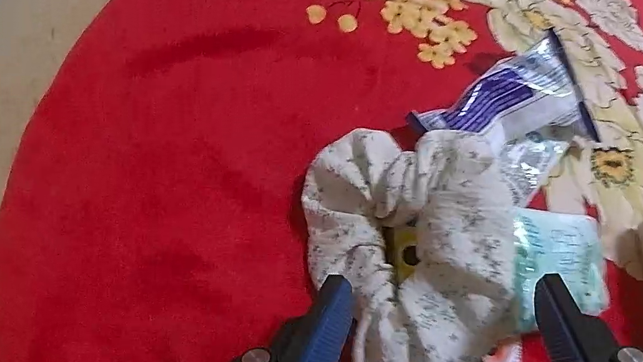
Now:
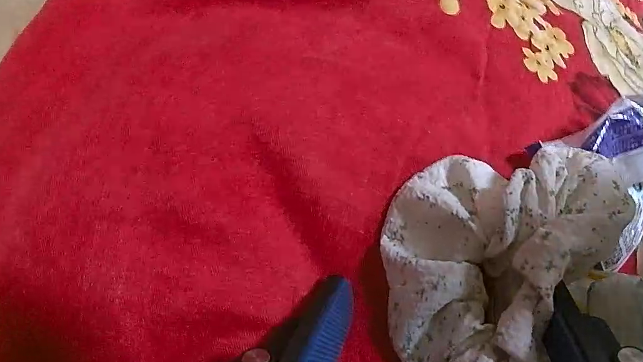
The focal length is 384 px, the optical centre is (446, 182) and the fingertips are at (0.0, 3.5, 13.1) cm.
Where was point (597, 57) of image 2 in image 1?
[504, 37]
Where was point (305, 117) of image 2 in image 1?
[239, 126]
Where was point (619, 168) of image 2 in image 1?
[497, 129]
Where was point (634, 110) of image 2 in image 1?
[509, 70]
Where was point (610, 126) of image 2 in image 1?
[483, 88]
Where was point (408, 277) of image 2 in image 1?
[327, 225]
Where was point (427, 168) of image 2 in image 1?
[334, 143]
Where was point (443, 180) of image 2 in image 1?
[348, 152]
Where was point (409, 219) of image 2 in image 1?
[323, 184]
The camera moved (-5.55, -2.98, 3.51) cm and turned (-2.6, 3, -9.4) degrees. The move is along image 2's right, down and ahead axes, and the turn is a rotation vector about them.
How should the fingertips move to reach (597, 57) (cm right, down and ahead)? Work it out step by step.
In image 1: (504, 37)
Lens distortion: too large to triangulate
Depth ≈ 24.2 cm
Right of the camera ≈ 10.5 cm
Down from the camera ≈ -8.6 cm
Offset = (right, down, depth) - fingertips = (10.5, -8.6, 24.2) - (0.0, 3.5, 13.1) = (10.5, -12.1, 11.1) cm
Between the fingers? no
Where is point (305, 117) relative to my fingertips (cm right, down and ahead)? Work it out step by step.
In image 1: (239, 126)
Lens distortion: too large to triangulate
Depth ≈ 12.2 cm
Right of the camera ≈ -4.8 cm
Down from the camera ≈ -2.2 cm
Offset = (right, down, depth) - fingertips = (-4.8, -2.2, 12.2) - (0.0, 3.5, 13.1) = (-4.8, -5.7, -0.9) cm
Between the fingers? no
